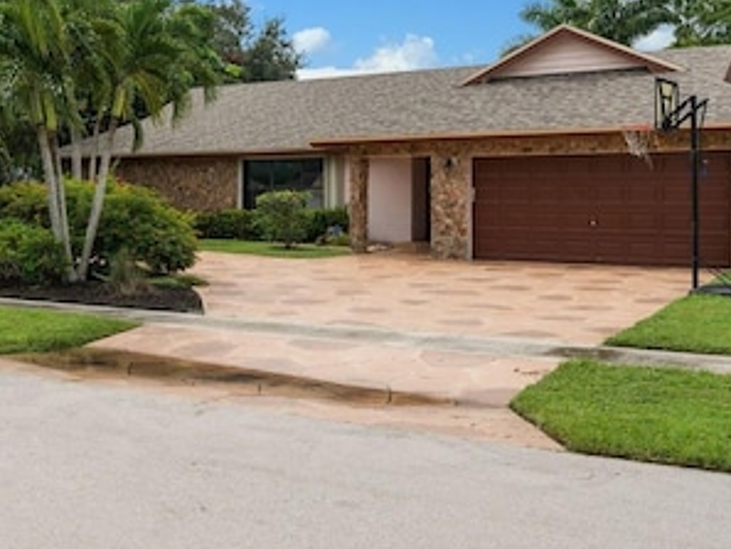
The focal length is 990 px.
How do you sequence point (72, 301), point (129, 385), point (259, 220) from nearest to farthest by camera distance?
point (129, 385) → point (72, 301) → point (259, 220)

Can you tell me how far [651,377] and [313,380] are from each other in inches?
113

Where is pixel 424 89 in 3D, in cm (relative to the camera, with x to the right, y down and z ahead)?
(152, -478, 2580)

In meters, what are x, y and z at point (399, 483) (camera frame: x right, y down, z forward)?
(0.18, 1.17, 5.81)

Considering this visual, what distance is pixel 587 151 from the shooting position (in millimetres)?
20377

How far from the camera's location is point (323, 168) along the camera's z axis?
26093 millimetres

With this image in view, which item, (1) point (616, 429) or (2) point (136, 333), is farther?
(2) point (136, 333)

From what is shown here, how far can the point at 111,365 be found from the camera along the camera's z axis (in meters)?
9.39

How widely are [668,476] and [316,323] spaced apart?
6.26 m

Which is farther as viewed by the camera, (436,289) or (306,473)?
(436,289)

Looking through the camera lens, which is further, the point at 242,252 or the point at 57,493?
the point at 242,252

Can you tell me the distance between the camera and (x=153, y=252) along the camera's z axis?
15316 millimetres

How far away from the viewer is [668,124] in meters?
17.1

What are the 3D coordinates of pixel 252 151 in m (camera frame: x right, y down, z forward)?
(-3.03, -3.29, 26.37)

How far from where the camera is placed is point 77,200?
16.7 meters

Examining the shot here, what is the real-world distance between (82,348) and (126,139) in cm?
1964

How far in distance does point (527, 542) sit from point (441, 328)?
6.87m

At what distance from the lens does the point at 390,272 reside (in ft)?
61.1

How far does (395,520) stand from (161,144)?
2433 centimetres

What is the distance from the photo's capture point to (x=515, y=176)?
21.2 m

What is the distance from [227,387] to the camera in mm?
8522

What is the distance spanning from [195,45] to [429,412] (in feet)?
27.7

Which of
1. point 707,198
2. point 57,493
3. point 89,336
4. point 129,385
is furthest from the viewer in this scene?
point 707,198
